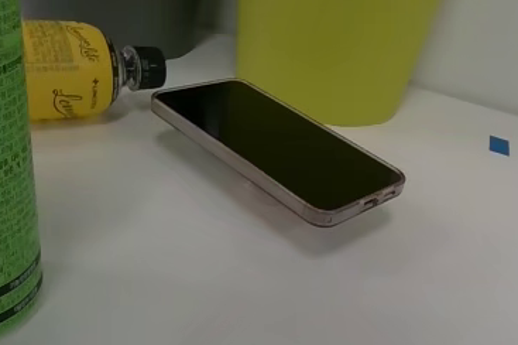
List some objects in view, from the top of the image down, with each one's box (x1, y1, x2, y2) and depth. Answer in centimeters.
- yellow bottle: [23, 21, 167, 122], 34.9 cm
- black smartphone: [151, 79, 405, 226], 32.0 cm
- small blue square: [490, 136, 510, 156], 51.6 cm

